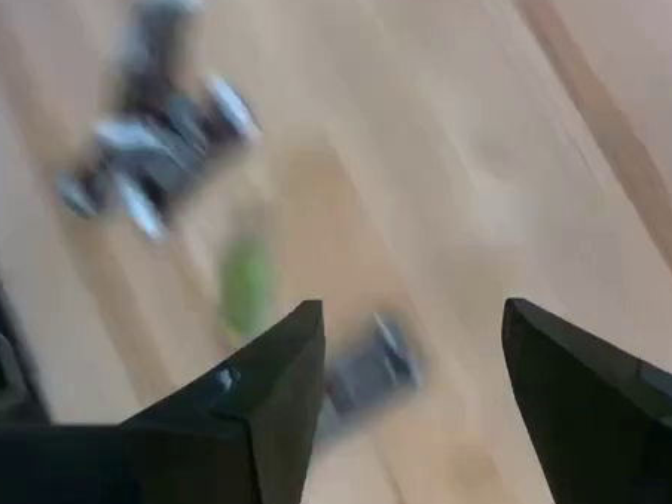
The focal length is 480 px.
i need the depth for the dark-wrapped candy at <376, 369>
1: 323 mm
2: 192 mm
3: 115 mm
2
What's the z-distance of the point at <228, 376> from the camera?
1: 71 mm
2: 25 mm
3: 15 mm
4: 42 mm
1
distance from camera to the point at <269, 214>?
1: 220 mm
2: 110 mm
1
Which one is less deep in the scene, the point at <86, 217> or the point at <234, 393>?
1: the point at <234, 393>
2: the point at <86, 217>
1
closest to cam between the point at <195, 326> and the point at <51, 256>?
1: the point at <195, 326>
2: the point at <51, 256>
1
